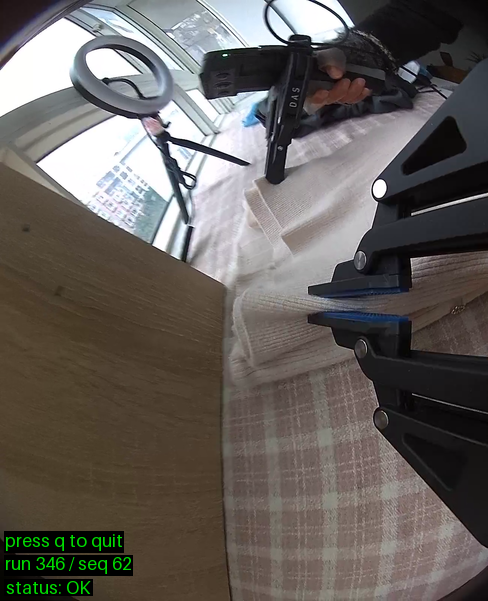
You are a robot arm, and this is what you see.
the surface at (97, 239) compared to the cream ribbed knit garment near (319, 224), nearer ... The surface at (97, 239).
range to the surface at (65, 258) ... 5 inches.
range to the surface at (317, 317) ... 4 inches.
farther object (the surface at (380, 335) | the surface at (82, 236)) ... The surface at (82, 236).
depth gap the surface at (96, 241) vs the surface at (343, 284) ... 2 inches.
